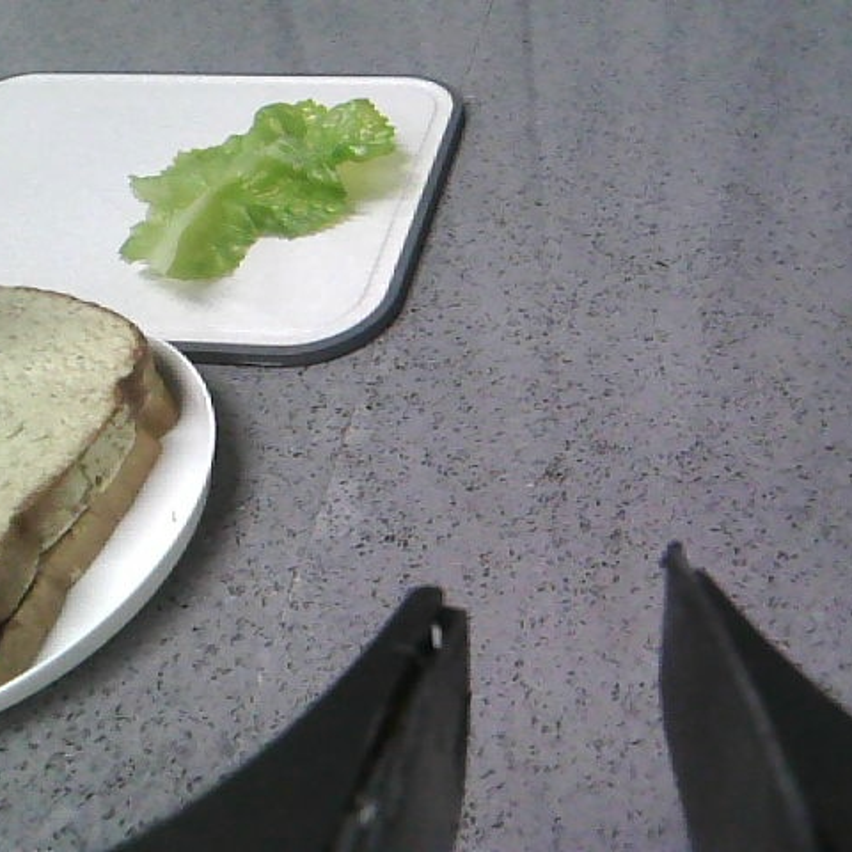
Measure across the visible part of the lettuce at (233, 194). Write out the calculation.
Real span ≈ 14.5 cm
Edges: (121, 246), (389, 124)
Apparent span = sqrt((389 - 121)^2 + (246 - 124)^2) = 294 px
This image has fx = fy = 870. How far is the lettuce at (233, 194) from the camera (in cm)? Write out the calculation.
Distance = focal length * real span / apparent span = 870 * 14.5 / 294 = 42.9 cm
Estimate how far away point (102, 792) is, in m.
0.254
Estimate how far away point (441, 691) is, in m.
0.097
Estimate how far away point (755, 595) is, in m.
0.287
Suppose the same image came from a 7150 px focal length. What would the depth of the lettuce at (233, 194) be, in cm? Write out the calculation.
Distance = focal length * real span / apparent span = 7150 * 14.5 / 294 = 352.6 cm
